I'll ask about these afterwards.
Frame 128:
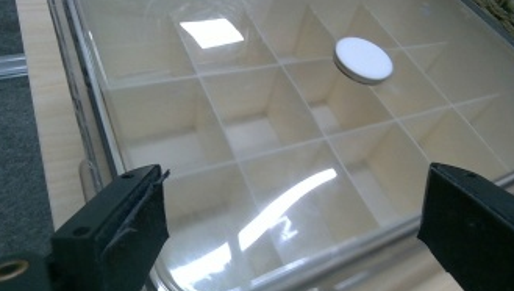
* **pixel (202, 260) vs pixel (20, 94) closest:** pixel (202, 260)
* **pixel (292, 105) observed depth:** 0.226 m
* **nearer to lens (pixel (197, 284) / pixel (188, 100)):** pixel (197, 284)
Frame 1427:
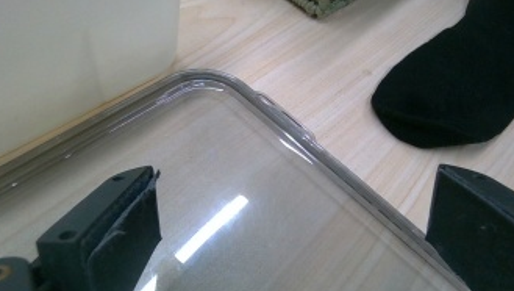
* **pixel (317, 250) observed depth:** 0.146 m
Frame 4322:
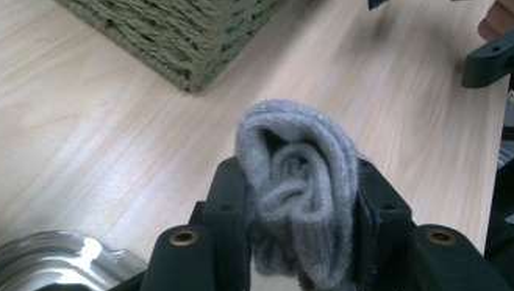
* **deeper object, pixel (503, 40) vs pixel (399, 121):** pixel (399, 121)
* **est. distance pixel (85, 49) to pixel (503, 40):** 0.216 m
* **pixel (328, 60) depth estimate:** 0.238 m
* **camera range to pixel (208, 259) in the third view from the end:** 0.188 m
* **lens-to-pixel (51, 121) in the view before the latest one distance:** 0.146 m
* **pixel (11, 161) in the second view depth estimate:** 0.140 m
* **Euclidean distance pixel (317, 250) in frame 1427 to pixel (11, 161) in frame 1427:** 0.135 m
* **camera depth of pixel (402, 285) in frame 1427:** 0.143 m
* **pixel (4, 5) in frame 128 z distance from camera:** 1.168 m
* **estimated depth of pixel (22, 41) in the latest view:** 0.171 m
